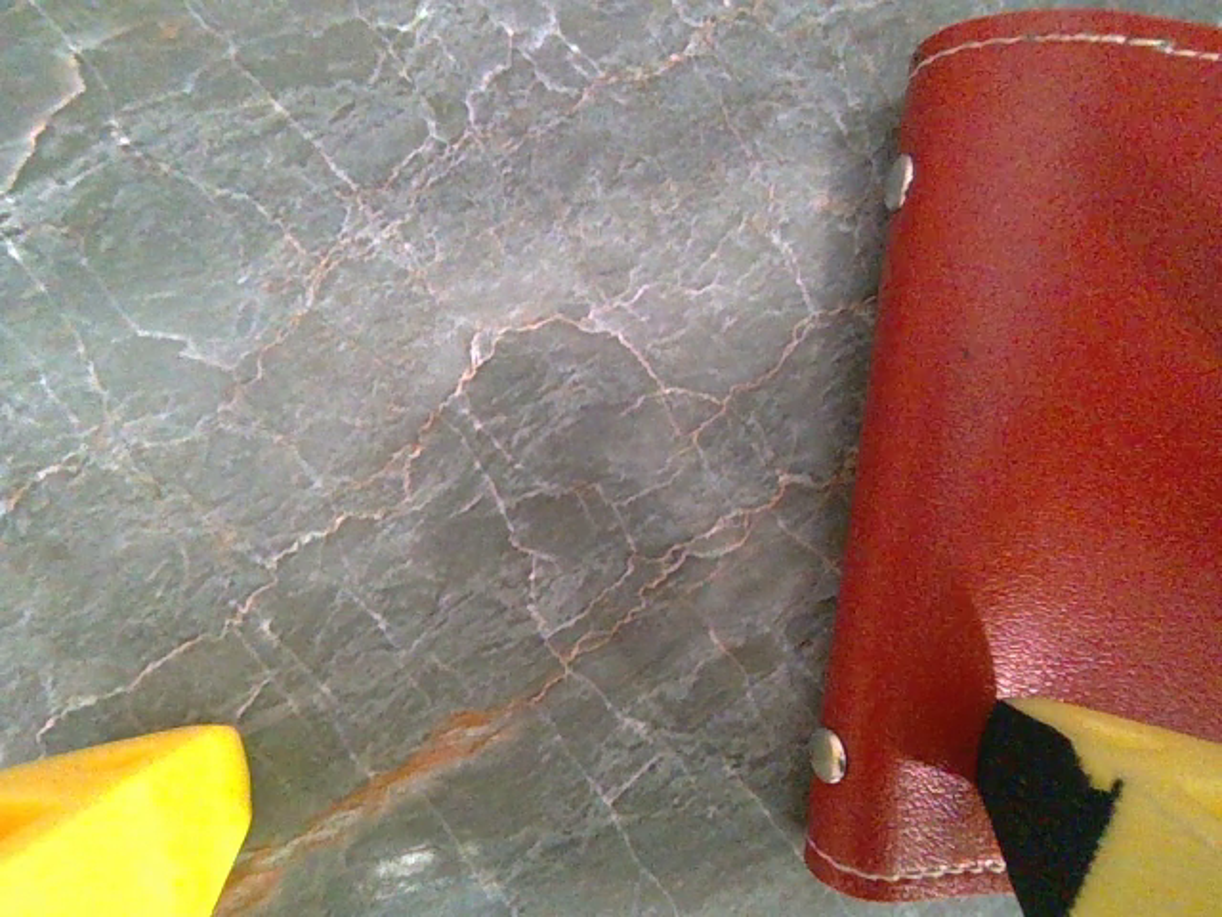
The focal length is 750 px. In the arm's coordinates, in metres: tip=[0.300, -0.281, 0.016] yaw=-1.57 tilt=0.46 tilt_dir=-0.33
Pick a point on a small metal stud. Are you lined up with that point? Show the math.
Small metal stud: pixel (829, 759)
Where the gripper would land: (604, 720)
Error right in the picture: about 0.027 m
Error up in the picture: about -0.004 m
Picture right, in the arm's axes = (cos(yaw), sin(yaw)) = (cos(-1.57), sin(-1.57)) = (0.001, -1.000)
Picture up, in the arm's axes = (-sin(yaw), cos(yaw)) = (1.000, 0.001)
Move = error right * picture right + error up * picture up = 0.027 * (0.001, -1.000) + (-0.004) * (1.000, 0.001) = (-0.004, -0.027) m
New position = tip + move = (0.300, -0.281) + (-0.004, -0.027) = (0.296, -0.308) m
Distance to move = sqrt((-0.004)^2 + (-0.027)^2) = 0.027 m
Lined up (within 0.02 m)? 0.027 >= 0.02, so no
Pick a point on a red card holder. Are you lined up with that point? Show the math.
Red card holder: pixel (1037, 526)
Where the gripper would land: (604, 720)
Error right in the picture: about 0.051 m
Error up in the picture: about 0.026 m
Picture right, in the arm's axes = (cos(yaw), sin(yaw)) = (cos(-1.57), sin(-1.57)) = (0.001, -1.000)
Picture up, in the arm's axes = (-sin(yaw), cos(yaw)) = (1.000, 0.001)
Move = error right * picture right + error up * picture up = 0.051 * (0.001, -1.000) + 0.026 * (1.000, 0.001) = (0.026, -0.051) m
New position = tip + move = (0.300, -0.281) + (0.026, -0.051) = (0.326, -0.332) m
Distance to move = sqrt(0.026^2 + (-0.051)^2) = 0.057 m
Lined up (within 0.02 m)? 0.057 >= 0.02, so no
